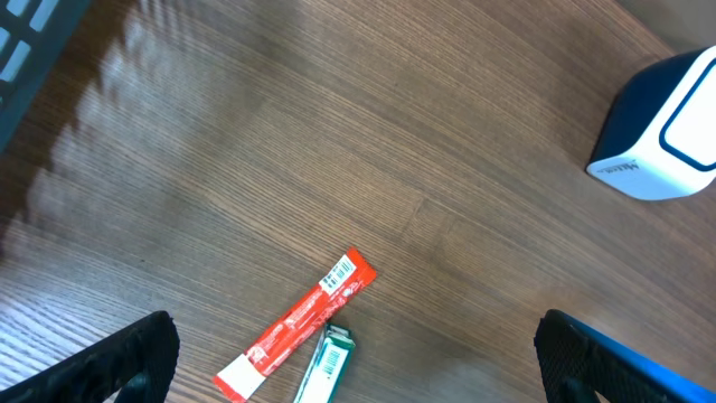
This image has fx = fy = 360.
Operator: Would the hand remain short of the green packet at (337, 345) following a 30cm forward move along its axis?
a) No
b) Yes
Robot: a)
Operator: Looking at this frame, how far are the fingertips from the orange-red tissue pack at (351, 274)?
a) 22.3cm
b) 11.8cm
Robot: a)
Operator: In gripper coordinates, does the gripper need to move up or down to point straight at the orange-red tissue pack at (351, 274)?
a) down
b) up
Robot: a)
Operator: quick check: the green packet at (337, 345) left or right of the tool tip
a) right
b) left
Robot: b)
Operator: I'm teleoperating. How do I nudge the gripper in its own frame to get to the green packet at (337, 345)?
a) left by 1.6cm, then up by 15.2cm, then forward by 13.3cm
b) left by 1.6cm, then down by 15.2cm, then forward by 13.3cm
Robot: b)
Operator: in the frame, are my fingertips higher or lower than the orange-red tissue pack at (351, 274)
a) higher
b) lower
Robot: b)
